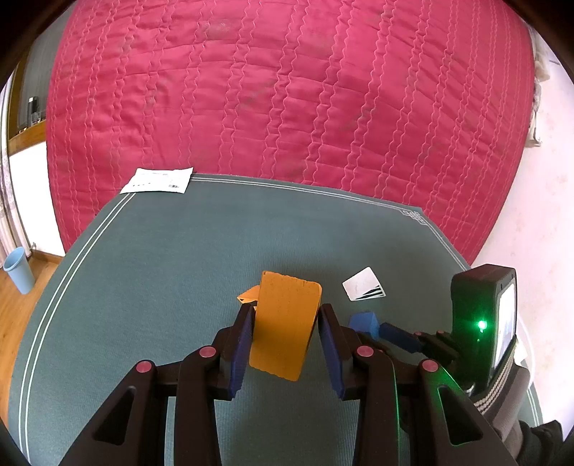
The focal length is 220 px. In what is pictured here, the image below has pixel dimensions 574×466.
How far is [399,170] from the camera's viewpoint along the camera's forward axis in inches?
20.08

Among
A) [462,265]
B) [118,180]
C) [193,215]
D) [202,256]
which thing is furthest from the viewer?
[118,180]

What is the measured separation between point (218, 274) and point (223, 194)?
205mm

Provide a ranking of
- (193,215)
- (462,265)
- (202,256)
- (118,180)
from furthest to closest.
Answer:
(118,180)
(462,265)
(193,215)
(202,256)

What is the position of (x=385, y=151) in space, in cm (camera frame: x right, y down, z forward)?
(24.6, -25.3, 47.8)

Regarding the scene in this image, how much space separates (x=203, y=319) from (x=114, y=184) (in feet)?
1.640

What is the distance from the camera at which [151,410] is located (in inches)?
1.83

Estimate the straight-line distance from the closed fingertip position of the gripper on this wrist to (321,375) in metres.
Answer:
0.099

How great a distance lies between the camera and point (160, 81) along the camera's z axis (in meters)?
0.321

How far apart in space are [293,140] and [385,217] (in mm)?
273

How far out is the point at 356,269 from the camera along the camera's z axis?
309 millimetres

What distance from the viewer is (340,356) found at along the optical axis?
0.248ft

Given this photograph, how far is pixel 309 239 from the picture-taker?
34.4 cm

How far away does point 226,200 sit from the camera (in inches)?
15.16

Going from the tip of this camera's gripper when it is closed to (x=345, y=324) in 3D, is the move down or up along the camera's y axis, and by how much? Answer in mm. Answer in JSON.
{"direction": "down", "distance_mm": 46}

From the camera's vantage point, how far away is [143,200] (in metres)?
0.339

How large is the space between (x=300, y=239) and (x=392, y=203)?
0.368 meters

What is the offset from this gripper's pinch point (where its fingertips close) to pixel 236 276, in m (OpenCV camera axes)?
(-0.060, -0.006, 0.125)

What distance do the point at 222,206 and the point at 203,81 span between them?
0.293 meters

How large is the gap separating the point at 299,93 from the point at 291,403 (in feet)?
1.709

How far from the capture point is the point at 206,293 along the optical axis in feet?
0.745

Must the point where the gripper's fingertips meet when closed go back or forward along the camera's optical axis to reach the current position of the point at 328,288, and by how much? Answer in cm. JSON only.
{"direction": "forward", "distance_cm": 14.0}

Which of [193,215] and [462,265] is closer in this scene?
[193,215]

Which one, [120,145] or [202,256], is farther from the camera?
[120,145]

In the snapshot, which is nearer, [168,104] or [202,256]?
[202,256]

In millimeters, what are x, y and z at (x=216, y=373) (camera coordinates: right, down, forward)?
(-26, 44, 69)

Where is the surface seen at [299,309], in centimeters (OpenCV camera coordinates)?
(0.6, 2.9, 10.8)
